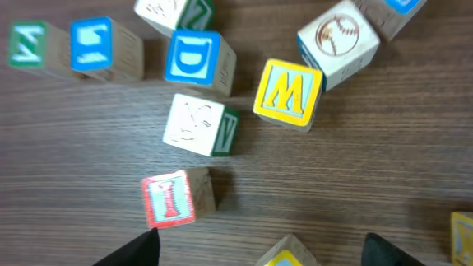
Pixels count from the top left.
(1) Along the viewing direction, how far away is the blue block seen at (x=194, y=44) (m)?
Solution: 0.149 meters.
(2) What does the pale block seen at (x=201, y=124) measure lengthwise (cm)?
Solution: 4.1 centimeters.
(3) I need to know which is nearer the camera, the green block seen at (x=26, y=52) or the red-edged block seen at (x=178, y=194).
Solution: The red-edged block.
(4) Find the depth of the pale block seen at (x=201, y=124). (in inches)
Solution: 5.8 inches.
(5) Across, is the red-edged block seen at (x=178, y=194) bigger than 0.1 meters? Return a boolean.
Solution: False
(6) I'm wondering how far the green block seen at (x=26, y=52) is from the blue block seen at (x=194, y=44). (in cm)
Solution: 12.0 centimeters.
